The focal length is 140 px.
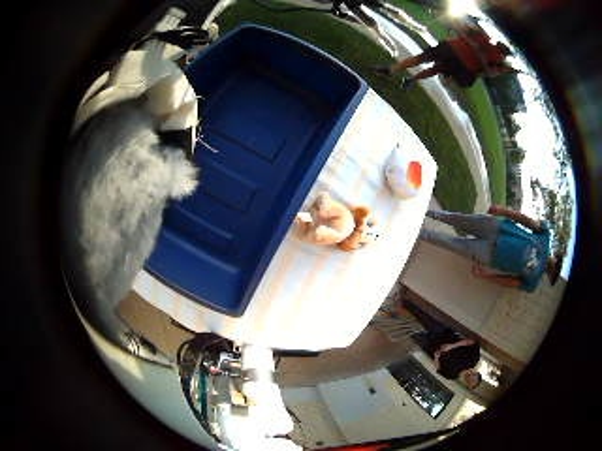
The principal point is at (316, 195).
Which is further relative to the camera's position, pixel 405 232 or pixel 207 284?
pixel 405 232

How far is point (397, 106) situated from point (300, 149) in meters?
1.636

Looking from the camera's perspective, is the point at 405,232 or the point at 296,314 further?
the point at 405,232

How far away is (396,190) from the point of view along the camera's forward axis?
285 mm

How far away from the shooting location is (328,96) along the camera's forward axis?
0.214 meters

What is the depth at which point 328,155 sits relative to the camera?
15.9 cm

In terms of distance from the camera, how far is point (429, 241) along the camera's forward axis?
1.188 meters

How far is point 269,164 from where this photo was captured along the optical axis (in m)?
0.223

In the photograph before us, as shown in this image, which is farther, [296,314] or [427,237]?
[427,237]

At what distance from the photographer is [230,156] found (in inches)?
7.93

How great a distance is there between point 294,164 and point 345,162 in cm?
10.3

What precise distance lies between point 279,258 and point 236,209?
118 millimetres

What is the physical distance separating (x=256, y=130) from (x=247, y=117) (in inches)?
1.20

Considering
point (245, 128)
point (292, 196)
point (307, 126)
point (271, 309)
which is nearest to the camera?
point (292, 196)

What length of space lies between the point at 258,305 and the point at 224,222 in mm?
190

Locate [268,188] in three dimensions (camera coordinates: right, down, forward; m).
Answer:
(-0.077, -0.030, 0.228)

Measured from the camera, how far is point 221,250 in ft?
0.702

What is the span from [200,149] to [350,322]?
1.812 feet

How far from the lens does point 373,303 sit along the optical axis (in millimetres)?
355

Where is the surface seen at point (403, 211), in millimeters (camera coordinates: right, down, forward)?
(238, 12, 340)

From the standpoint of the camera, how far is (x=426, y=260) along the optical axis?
1.326 metres

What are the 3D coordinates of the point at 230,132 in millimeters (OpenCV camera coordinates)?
(-138, -123, 195)

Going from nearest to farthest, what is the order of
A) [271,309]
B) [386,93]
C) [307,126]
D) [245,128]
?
[245,128] → [307,126] → [271,309] → [386,93]
